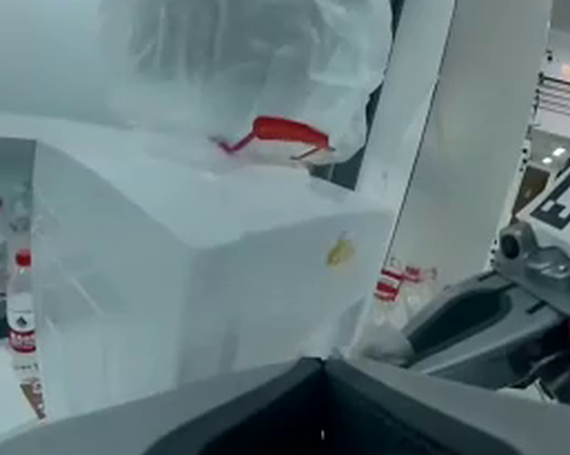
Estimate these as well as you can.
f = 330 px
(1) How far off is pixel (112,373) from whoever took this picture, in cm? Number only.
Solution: 22.1
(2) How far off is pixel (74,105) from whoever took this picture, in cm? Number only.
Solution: 62.5
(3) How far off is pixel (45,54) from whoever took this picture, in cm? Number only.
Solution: 54.0
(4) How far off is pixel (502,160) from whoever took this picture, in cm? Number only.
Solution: 119.2
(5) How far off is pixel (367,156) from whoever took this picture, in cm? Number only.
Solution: 152.2
